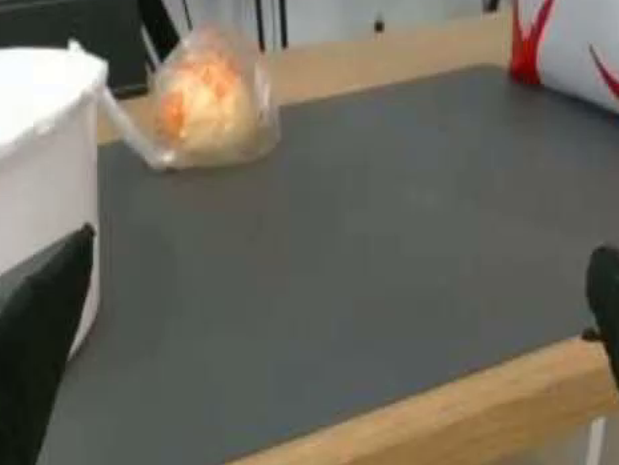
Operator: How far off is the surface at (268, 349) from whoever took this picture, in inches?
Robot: 12
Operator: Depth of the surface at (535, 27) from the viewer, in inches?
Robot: 22
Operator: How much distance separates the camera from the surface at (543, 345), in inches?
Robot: 11
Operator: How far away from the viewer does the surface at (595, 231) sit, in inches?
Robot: 15
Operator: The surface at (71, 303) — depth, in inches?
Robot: 5
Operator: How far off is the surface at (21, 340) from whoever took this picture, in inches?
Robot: 4
